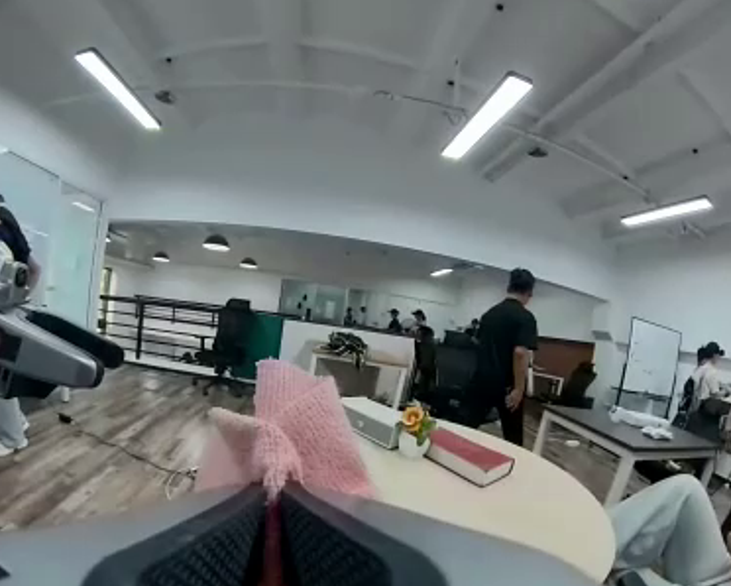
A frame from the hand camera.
From the camera's viewpoint, is the cloth @ (301, 433) closer in than pixel (329, 120)? Return a boolean.
Answer: true
Work out how far pixel (405, 150) is from the camera's viewpoint. In meters, please. Tell me briefly.
Answer: Roughly 4.21 m from the viewpoint.
Pixel (287, 233) is how far from the camera? In meters, please. Tell me briefly.
Answer: Close to 3.97 m.
What's the camera depth reading for pixel (425, 402)? In meters, please. Tell me briefly.
Answer: 3.45 m or so.
Tell me how far into the scene pixel (162, 370) sits, measured from the camera. In meters, please. Tell me briefly.
Answer: 3.36 m or so.
Which is further off, pixel (490, 107) or pixel (423, 437)? Tell me briefly.
Answer: Pixel (490, 107) is further away.
